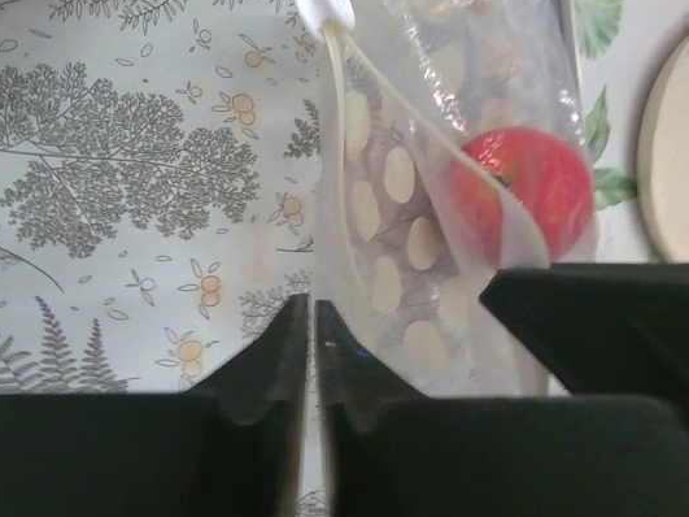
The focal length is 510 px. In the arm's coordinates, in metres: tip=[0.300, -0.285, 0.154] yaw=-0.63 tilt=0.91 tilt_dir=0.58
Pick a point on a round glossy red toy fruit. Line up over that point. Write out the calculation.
Round glossy red toy fruit: at (528, 160)
Going straight down, the gripper lands at: (210, 273)
Error right in the image ≈ 0.145 m
Error up in the image ≈ 0.059 m
Image right, in the arm's axes = (cos(yaw), sin(yaw)) = (cos(-0.63), sin(-0.63)) = (0.808, -0.589)
Image up, in the arm's axes = (-sin(yaw), cos(yaw)) = (0.589, 0.808)
Move = error right × image right + error up × image up = 0.145 × (0.808, -0.589) + 0.059 × (0.589, 0.808) = (0.152, -0.038) m
Target = tip + move = (0.300, -0.285) + (0.152, -0.038) = (0.452, -0.323) m
Distance to move = √(0.152² + (-0.038)²) = 0.157 m
Already lined up (within 0.02 m)? 0.157 ≥ 0.02, so no
